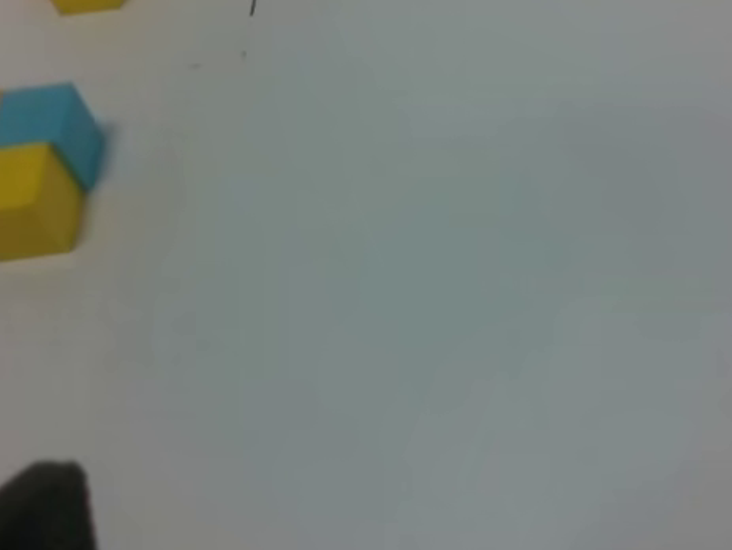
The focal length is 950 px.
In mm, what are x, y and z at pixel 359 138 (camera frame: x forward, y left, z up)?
(488, 3, 70)

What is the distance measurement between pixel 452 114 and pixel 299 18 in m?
0.126

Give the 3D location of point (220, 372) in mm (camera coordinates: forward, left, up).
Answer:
(421, 64, -43)

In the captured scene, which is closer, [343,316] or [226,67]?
[343,316]

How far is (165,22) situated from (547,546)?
38.4cm

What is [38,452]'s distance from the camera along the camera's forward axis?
0.414 metres

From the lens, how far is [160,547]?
14.80 inches

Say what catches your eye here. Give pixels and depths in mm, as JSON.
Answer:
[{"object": "yellow block", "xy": [18, 201], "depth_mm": 441}]

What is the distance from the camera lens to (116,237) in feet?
1.574

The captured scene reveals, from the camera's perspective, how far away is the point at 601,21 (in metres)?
0.503

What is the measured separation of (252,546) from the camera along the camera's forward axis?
37.0cm

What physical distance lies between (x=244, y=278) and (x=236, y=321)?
2.4cm

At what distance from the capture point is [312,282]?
1.444 feet

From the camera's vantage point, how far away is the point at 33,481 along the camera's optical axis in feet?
0.362

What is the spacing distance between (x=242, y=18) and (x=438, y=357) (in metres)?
0.267

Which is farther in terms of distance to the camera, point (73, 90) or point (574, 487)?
point (73, 90)

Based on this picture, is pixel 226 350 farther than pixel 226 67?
No

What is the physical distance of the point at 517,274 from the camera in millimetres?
420
